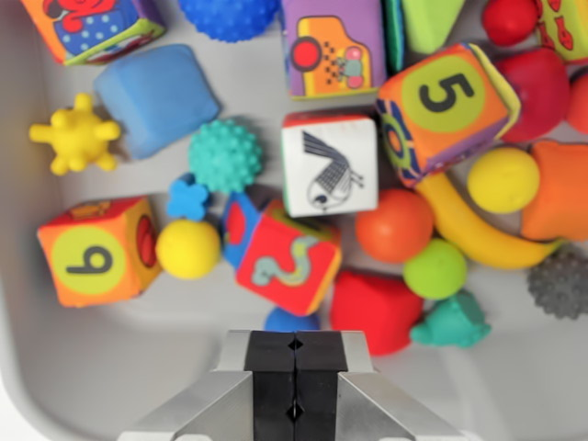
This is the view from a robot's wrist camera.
What distance separates the point at <538, 60> from the camera, in centimetres? 38.6 centimeters
Report the depth value at the point at <528, 225>. [centimetres] 46.5 centimeters
Give an estimate of the distance between the point at <548, 240> and the point at <574, 160>. [centimetres] 8.9 centimeters
Tell me how far it is between the point at <481, 214> and the point at <538, 60>. [centimetres] 15.8 centimeters
Please determine how far apart the point at <389, 310> and the point at <166, 120> are. [centimetres] 27.7 centimeters
Give me the depth of the point at <574, 160>. [centimetres] 43.9 centimeters
